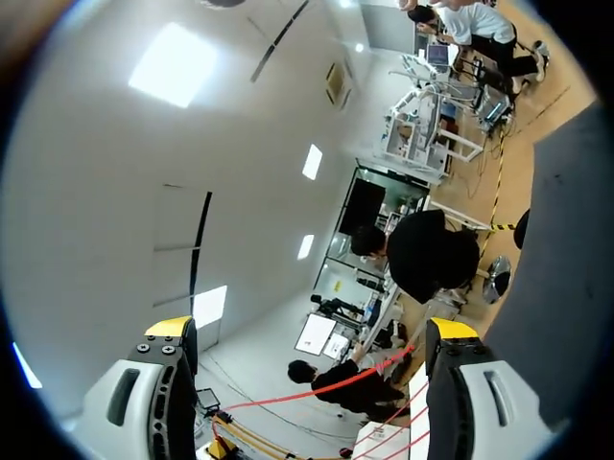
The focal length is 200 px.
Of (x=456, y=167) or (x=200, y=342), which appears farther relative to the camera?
(x=456, y=167)

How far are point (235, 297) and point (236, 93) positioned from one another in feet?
9.196

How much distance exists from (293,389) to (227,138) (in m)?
3.339

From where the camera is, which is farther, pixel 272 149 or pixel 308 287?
pixel 308 287

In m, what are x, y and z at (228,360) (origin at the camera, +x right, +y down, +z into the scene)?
(-1.280, 1.955, 2.489)

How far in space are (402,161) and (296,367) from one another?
14.356 feet

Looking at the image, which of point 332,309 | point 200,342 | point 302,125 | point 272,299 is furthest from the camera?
point 272,299

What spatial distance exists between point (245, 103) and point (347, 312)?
343.8 cm

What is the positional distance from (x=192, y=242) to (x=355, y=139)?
4180 mm

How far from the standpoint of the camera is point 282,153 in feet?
8.846

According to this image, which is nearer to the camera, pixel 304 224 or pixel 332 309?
pixel 332 309

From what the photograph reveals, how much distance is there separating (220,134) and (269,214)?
5.032 feet

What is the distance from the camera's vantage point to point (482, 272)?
3.533 feet

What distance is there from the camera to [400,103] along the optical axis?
5.977ft

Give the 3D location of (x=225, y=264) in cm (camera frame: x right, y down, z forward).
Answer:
(-112.3, 40.2, 246.5)

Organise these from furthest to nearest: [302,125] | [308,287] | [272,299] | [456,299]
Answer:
[308,287], [272,299], [302,125], [456,299]

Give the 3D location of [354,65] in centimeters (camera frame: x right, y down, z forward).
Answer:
(94.9, -375.3, 326.0)

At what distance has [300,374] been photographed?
134.2 cm

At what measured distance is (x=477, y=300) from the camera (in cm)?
122.0

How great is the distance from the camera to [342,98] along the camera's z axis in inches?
138.79

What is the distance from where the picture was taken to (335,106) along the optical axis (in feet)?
11.273

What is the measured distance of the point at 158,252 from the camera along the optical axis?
1443 mm

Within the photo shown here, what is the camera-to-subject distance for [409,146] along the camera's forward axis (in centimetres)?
360.4
